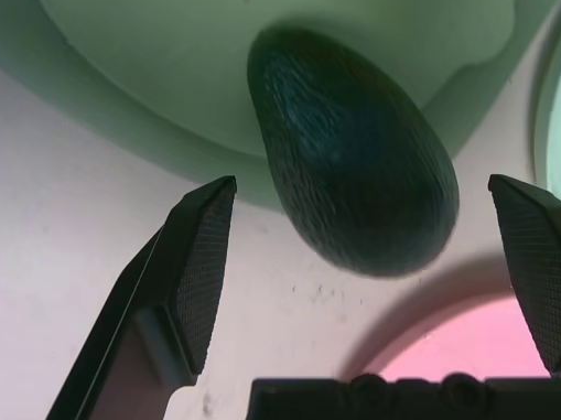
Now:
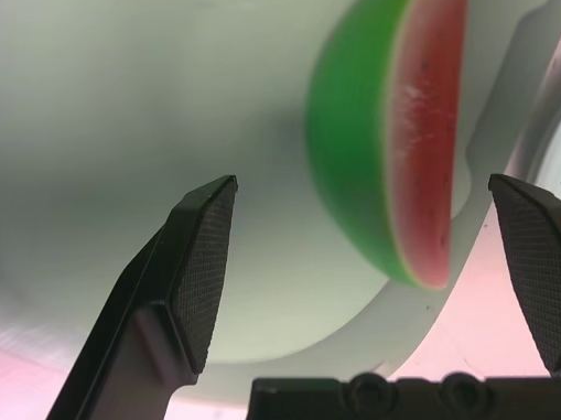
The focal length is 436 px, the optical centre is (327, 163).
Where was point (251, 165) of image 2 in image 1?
out of view
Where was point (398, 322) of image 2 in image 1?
hidden
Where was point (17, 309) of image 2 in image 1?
[20, 59]
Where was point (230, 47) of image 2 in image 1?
out of view
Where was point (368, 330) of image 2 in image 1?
hidden
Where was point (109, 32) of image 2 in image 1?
out of view
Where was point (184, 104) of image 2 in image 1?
out of view
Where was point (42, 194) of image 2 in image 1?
out of view
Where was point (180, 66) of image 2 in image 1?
out of view
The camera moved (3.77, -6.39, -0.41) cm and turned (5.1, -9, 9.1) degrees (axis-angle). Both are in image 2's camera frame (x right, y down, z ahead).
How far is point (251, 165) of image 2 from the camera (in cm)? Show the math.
In image 1: out of view, so can't triangulate
Depth ≈ 17.3 cm
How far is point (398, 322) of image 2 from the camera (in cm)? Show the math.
In image 1: hidden, so can't triangulate
Depth ≈ 18.9 cm
